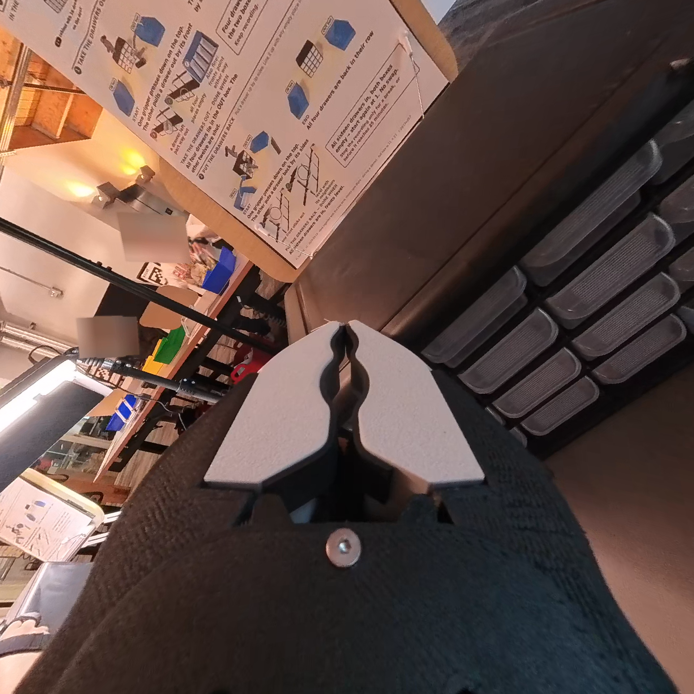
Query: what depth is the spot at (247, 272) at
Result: About 162.5 cm.
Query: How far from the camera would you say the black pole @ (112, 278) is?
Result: About 125.2 cm.
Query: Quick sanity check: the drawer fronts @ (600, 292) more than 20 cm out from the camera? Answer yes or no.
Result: No.
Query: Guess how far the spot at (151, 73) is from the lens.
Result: About 32.3 cm.
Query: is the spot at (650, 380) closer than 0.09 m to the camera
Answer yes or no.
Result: No.
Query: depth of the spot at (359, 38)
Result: About 31.1 cm.
